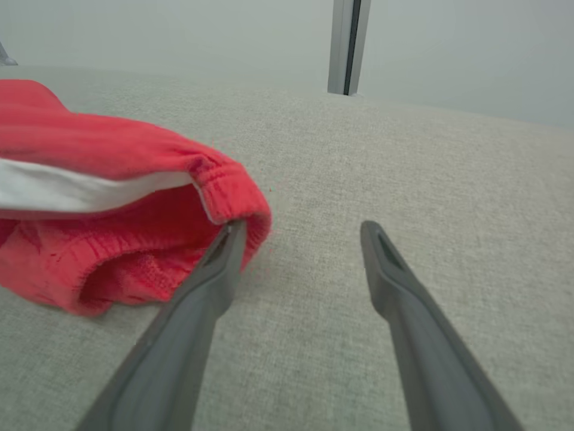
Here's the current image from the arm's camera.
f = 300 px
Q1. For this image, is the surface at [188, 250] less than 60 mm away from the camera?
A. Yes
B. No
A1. B.

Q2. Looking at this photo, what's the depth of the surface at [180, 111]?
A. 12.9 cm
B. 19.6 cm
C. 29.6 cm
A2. C.

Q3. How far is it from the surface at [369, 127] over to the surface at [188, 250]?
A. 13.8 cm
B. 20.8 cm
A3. B.

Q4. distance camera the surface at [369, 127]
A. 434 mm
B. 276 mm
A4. B.

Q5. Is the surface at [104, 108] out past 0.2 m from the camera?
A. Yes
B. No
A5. A.

